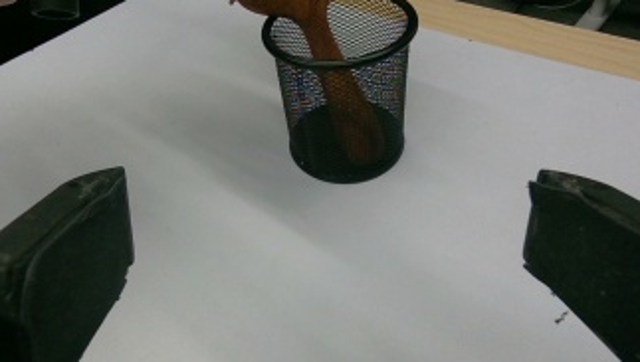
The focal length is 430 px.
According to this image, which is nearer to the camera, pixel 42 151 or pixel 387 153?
pixel 387 153

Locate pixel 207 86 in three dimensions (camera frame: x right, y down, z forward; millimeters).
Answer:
(-103, -87, 382)

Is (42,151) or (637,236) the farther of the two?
(42,151)

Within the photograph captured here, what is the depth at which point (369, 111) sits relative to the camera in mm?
252

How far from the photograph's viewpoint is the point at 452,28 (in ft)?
1.445

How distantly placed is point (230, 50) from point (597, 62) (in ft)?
1.098

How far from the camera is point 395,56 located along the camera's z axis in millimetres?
229

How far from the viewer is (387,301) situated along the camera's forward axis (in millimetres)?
237

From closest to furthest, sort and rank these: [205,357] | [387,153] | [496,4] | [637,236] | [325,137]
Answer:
[637,236]
[205,357]
[325,137]
[387,153]
[496,4]

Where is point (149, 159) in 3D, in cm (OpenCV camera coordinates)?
(-13.2, -1.7, 32.5)

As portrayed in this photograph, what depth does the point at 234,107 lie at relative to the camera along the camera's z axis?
357mm

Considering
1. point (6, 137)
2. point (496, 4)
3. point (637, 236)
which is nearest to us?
point (637, 236)

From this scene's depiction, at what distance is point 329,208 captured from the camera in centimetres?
28.1

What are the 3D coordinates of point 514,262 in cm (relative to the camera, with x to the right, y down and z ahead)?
(10.6, 4.4, 24.6)

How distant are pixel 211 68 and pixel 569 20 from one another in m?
1.535

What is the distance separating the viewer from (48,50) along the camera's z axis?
45.3cm

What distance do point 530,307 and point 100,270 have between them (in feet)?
0.720

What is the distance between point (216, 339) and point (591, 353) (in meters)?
0.181

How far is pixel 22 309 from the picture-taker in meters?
0.051

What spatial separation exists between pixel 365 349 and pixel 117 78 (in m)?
0.340

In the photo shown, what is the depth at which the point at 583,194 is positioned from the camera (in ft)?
0.258

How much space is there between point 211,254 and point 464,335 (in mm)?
148
